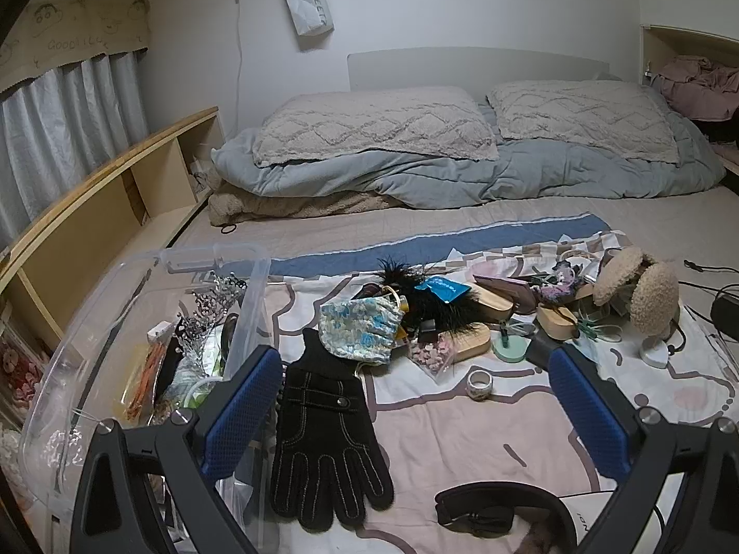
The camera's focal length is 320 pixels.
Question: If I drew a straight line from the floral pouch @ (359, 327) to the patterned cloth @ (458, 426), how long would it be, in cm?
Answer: 19.8 centimeters

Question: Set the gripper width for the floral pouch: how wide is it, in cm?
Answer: 11.8 centimeters

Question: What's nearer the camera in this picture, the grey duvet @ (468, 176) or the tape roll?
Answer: The tape roll

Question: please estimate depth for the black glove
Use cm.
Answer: 34.3 centimeters

